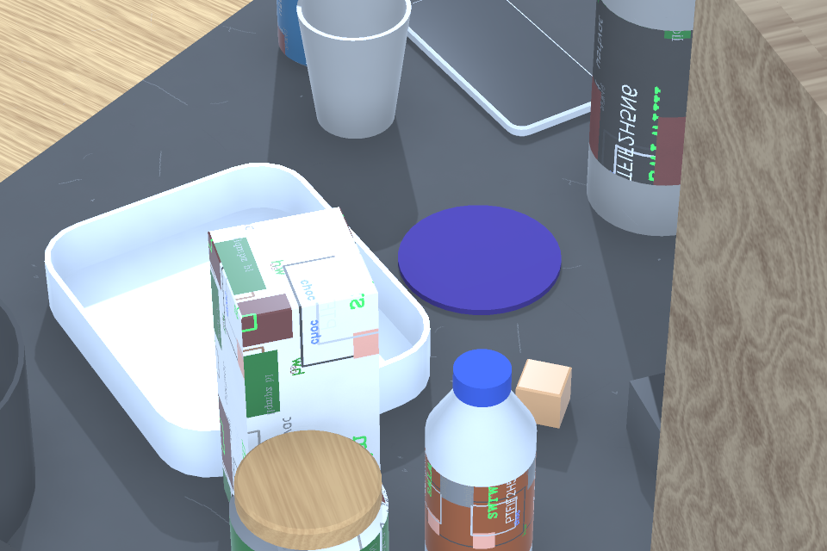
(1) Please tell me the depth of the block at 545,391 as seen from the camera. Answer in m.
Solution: The camera is 1.53 meters from the block at 545,391.
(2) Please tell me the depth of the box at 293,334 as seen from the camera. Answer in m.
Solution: The camera is 1.35 meters from the box at 293,334.
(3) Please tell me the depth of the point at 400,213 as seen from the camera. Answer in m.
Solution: The camera is 1.69 meters from the point at 400,213.
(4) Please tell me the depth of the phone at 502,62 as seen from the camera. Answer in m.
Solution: The camera is 1.80 meters from the phone at 502,62.
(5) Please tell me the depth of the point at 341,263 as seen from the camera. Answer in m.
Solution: The camera is 1.37 meters from the point at 341,263.
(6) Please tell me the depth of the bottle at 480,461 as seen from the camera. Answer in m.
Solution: The camera is 1.38 meters from the bottle at 480,461.
